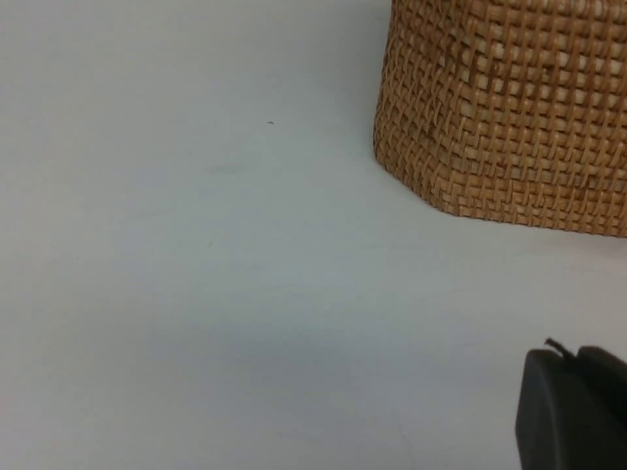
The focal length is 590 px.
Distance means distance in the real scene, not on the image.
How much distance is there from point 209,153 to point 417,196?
0.114m

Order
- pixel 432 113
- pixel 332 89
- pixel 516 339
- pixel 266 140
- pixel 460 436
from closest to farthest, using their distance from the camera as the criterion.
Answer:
pixel 460 436
pixel 516 339
pixel 432 113
pixel 266 140
pixel 332 89

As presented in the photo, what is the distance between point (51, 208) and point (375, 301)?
6.23 inches

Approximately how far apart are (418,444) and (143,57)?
0.983 ft

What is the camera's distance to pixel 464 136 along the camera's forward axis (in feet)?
0.873

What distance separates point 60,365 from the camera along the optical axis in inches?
8.84

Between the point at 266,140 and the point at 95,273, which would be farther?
the point at 266,140

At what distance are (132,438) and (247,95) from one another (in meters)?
0.223

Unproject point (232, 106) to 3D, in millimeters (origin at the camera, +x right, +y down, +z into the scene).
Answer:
(-48, -77, 355)

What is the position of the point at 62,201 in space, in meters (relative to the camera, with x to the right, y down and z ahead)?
(-0.120, -0.016, 0.288)

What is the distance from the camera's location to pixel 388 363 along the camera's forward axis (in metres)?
0.232

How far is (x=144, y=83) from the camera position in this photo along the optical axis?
0.366 metres

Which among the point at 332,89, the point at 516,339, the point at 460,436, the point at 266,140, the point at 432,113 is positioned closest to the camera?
the point at 460,436

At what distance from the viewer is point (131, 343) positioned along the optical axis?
233mm

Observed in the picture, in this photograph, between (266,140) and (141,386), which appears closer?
(141,386)

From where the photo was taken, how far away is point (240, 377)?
0.225 meters

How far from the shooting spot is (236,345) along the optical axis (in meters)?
0.235

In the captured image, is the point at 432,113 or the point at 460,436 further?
the point at 432,113

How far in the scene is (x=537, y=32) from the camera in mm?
233

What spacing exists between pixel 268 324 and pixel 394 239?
7.8 cm

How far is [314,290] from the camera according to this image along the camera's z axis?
257mm

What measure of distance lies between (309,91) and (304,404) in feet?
0.713

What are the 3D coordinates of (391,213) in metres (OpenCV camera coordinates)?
(0.039, -0.011, 0.295)
